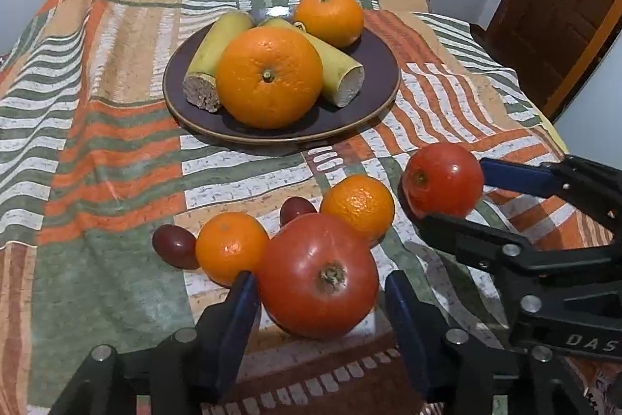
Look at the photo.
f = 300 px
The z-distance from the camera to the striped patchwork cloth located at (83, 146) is 16 cm.
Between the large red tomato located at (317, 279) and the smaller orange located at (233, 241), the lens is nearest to the large red tomato.
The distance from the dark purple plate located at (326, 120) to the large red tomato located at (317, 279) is 13 cm.
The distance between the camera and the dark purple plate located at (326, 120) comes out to 20 cm.
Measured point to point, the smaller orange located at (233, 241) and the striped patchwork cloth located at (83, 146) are 15 cm apart.
